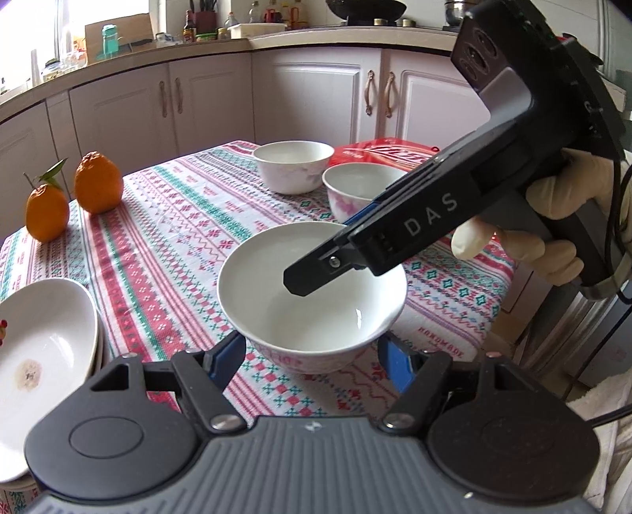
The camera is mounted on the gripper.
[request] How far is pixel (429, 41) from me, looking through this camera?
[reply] 522 millimetres, roughly.
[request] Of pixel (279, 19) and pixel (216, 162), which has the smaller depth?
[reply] Pixel (216, 162) is closer to the camera.
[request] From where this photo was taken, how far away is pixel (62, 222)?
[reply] Somewhere near 305 millimetres.
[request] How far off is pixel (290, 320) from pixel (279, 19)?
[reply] Around 1564 millimetres.
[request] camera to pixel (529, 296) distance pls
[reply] Looks like 715 millimetres.
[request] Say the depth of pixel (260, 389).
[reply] I'd say 173 millimetres.
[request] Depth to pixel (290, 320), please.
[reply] Around 187 millimetres.
